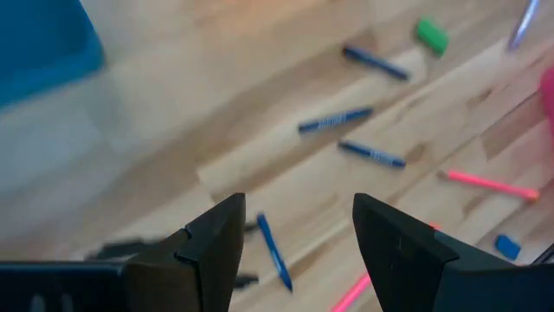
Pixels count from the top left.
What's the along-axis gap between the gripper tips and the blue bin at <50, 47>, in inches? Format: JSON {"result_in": 5.0}
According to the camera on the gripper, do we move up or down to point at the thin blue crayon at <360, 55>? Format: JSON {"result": "up"}
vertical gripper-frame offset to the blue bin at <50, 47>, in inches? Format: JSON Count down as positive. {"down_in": -2.5}
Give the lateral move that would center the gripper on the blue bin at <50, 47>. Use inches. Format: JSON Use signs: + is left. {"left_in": 7.2}
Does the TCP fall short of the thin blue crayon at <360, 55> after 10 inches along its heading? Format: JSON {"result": false}
